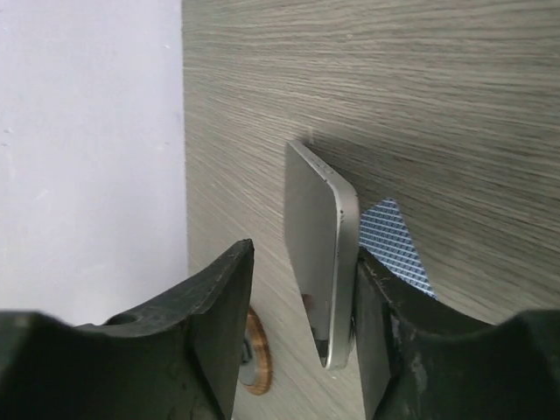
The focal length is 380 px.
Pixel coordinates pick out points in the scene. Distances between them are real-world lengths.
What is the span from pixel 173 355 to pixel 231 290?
4.8 centimetres

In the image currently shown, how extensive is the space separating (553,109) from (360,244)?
4.50 inches

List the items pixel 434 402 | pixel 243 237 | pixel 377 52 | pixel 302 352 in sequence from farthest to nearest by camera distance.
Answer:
1. pixel 243 237
2. pixel 302 352
3. pixel 377 52
4. pixel 434 402

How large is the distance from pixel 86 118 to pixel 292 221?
35.1cm

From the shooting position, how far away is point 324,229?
14.5 centimetres

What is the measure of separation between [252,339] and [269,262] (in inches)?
3.14

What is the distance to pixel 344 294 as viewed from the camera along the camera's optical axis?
12.9cm

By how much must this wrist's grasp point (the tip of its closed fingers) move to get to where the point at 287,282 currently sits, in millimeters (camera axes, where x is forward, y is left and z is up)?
(140, 2, -38)

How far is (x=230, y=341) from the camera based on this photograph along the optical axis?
119 millimetres

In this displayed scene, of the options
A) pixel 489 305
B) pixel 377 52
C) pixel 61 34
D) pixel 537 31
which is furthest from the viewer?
pixel 61 34

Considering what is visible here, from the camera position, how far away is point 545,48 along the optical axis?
0.120 meters

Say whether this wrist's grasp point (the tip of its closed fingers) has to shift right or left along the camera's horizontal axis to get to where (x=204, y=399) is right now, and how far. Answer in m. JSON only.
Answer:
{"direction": "left", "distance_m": 0.025}

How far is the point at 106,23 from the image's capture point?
0.433 metres

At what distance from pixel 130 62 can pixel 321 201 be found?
0.407 metres

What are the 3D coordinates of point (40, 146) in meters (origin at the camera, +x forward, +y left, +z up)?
(0.447, 0.271, 0.072)

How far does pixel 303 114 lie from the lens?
0.793ft

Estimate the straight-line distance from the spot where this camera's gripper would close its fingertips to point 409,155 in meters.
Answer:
0.073

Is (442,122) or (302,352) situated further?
(302,352)

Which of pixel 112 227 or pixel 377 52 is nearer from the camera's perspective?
pixel 377 52

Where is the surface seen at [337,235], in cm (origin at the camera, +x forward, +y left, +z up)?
(12.6, -1.9, -0.9)

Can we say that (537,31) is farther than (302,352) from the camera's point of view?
No

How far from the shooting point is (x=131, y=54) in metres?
0.461

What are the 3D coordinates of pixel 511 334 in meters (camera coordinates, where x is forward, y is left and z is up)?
(0.038, -0.024, -0.013)

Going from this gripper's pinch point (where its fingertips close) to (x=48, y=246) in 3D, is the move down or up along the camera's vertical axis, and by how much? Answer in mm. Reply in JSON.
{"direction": "down", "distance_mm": 28}

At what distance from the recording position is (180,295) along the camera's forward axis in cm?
9.5

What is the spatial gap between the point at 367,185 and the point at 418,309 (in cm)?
12.4

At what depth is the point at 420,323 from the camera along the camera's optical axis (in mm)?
73
